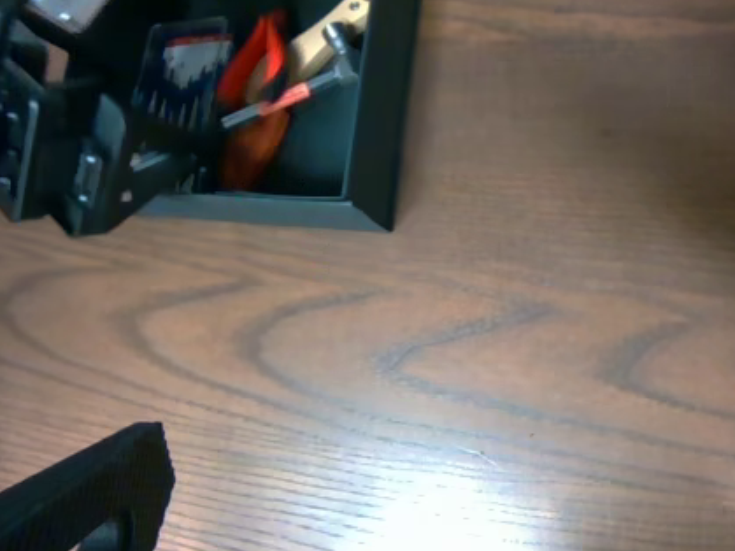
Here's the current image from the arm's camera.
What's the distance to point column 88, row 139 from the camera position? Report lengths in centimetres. 27.6
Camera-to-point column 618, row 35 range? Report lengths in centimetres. 34.7
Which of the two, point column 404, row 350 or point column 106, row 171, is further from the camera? point column 404, row 350
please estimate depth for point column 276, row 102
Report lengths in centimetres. 37.9
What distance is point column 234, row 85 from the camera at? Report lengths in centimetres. 39.1
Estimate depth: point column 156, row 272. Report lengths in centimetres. 42.0
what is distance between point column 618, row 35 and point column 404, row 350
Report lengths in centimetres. 24.5
